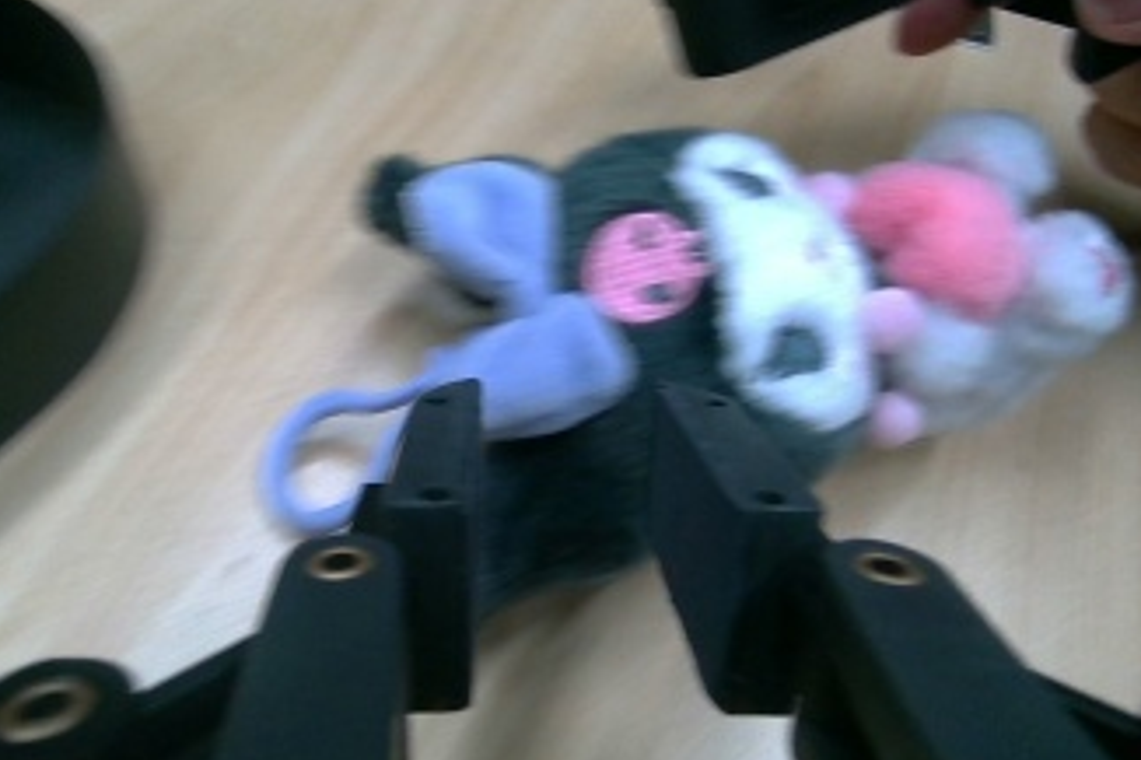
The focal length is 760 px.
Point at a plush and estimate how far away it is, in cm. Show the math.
Pixel: (855, 299)
Opposite edges: (324, 394), (1122, 318)
Span in pixels = √((1122 - 324)² + (394 - 318)²) = 802 px
Physical span ≈ 13.8 cm
Distance = focal length · physical span / span in pixels = 760 · 13.8 / 802 = 13.1 cm
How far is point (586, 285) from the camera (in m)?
0.12
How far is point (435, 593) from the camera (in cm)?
7.1
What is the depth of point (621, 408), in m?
0.11
